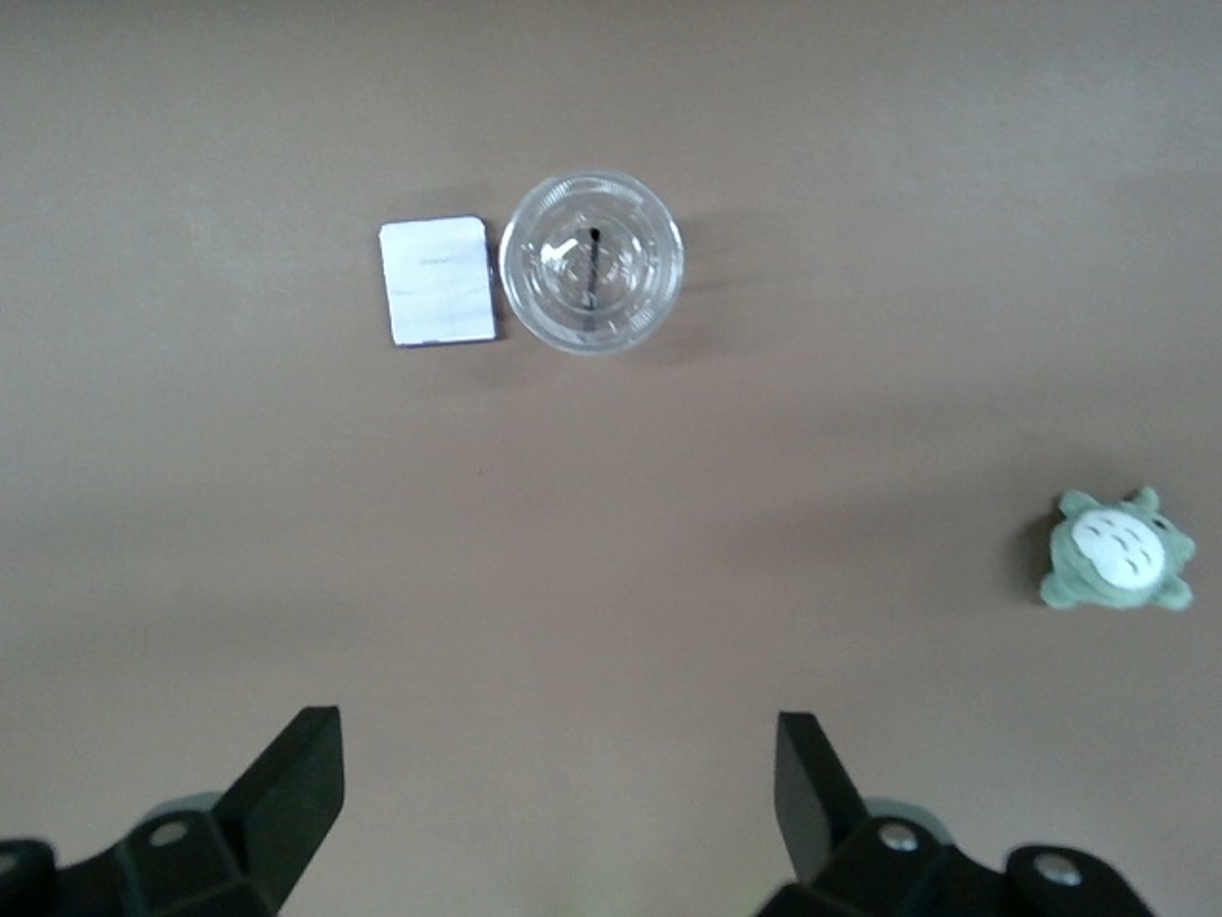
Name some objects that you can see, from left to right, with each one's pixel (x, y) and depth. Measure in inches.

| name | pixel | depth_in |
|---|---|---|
| white rectangular box | [436, 272] | 20.9 |
| clear glass cup | [590, 260] | 16.0 |
| green plush toy | [1125, 554] | 20.7 |

